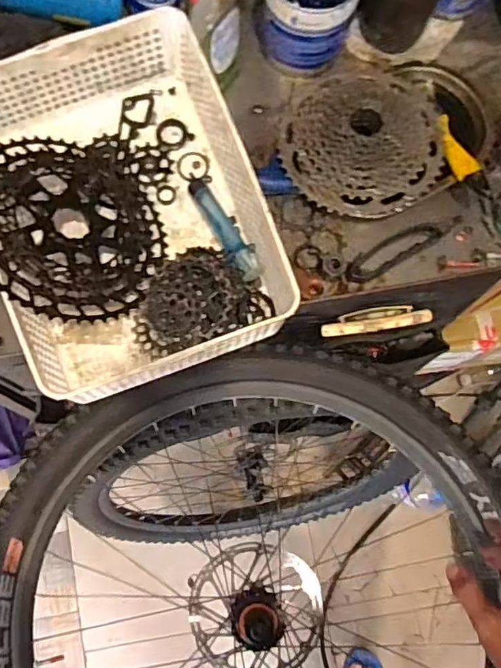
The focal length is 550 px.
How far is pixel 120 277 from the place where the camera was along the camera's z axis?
533 mm

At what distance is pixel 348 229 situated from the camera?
632 millimetres

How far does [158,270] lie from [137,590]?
100.6cm

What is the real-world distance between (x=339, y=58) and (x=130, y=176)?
11.72 inches

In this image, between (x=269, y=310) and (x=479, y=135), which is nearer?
(x=269, y=310)

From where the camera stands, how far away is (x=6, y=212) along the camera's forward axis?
50.1 cm

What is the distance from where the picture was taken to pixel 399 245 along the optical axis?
616mm

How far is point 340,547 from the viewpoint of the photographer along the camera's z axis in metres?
1.319

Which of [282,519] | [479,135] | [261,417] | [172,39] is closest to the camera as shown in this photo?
[172,39]

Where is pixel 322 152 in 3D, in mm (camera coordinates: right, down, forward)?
(75, -187, 619)

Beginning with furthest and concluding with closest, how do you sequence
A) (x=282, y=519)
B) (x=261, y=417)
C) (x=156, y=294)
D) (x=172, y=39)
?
(x=282, y=519)
(x=261, y=417)
(x=172, y=39)
(x=156, y=294)

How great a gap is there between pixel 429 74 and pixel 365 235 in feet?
0.650

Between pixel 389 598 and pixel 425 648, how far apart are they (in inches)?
5.22

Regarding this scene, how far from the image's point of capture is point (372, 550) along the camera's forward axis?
4.381 ft

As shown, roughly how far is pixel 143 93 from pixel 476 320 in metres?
0.720

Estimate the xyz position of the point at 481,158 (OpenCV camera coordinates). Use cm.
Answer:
(25.6, -19.0, 66.2)

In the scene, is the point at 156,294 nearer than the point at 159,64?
Yes

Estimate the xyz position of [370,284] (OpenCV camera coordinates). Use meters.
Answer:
(0.129, -0.050, 0.613)

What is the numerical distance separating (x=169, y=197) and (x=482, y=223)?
1.136 ft

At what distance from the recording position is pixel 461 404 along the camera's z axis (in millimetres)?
1460

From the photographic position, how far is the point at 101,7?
2.181 ft

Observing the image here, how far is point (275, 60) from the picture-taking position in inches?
27.18

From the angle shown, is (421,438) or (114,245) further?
(421,438)
